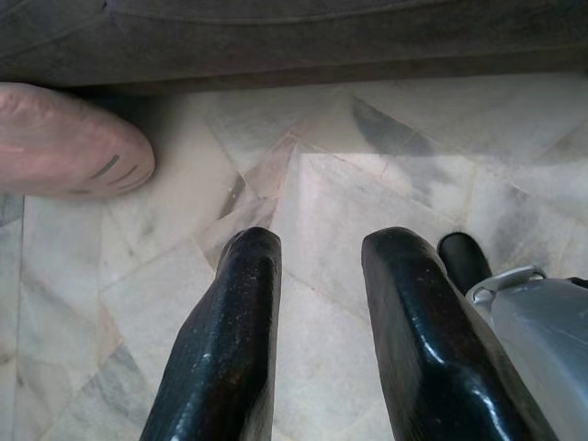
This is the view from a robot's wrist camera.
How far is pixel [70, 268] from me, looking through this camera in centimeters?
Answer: Roughly 89.3 cm from the viewpoint.
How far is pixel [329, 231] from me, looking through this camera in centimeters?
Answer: Roughly 68.2 cm from the viewpoint.
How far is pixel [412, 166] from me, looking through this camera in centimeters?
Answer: Roughly 63.8 cm from the viewpoint.
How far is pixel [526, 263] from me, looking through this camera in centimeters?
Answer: Roughly 58.3 cm from the viewpoint.
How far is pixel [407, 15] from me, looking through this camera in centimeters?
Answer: Roughly 31.9 cm from the viewpoint.
